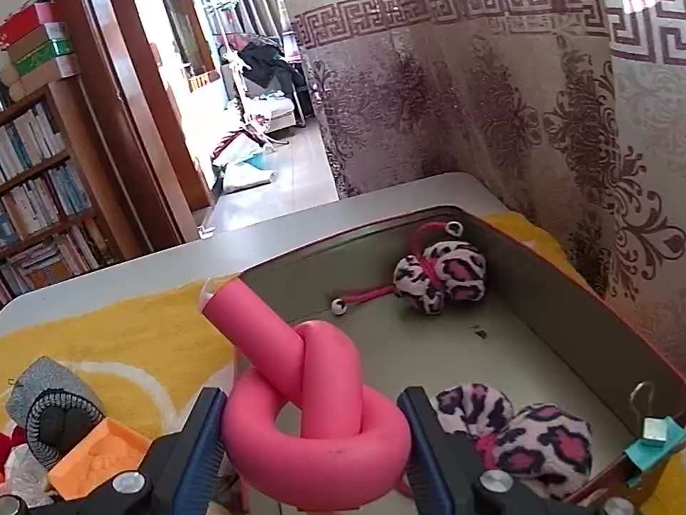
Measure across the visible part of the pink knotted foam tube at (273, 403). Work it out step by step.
Physical span ≈ 3.9 cm
Endpoints: (221, 426), (361, 366)
Span in pixels = √((361 − 221)² + (426 − 366)²) = 152 px
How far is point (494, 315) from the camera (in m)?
0.28
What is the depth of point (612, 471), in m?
0.11
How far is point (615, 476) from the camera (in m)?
0.11
